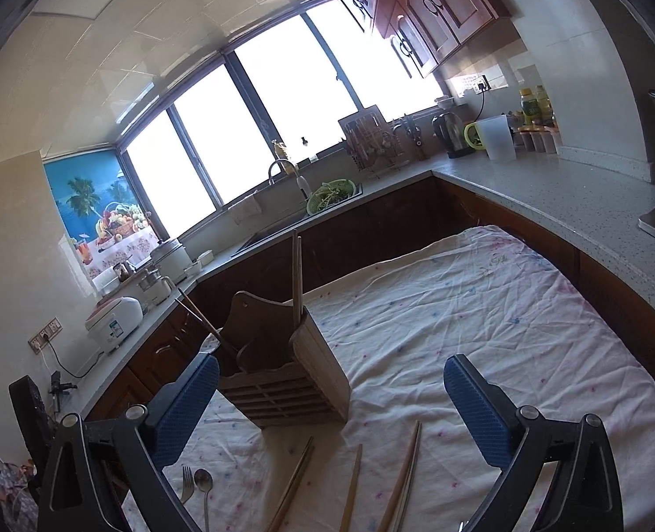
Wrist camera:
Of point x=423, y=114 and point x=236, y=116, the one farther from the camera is point x=236, y=116.
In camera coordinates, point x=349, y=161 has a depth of 166 cm.
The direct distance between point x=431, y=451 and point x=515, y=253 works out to 36 cm.
